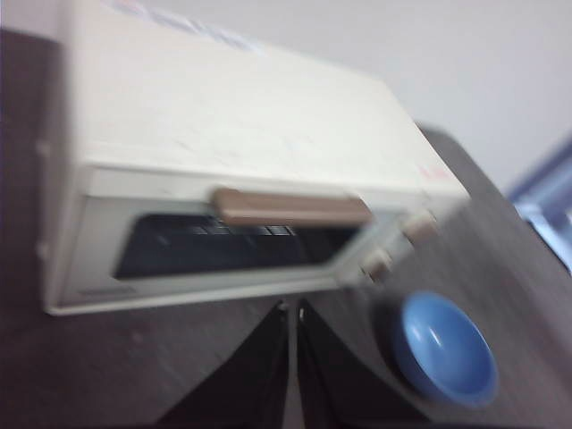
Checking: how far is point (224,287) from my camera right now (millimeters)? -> I'd estimate 403 millimeters.
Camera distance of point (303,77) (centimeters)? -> Depth: 41.9 centimeters.
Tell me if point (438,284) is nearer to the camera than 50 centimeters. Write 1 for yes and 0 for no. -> 0
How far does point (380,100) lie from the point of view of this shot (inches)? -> Approximately 18.8 inches.
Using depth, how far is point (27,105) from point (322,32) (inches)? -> Around 19.0 inches, point to point.
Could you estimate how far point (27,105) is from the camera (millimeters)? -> It's roughly 494 millimeters from the lens.
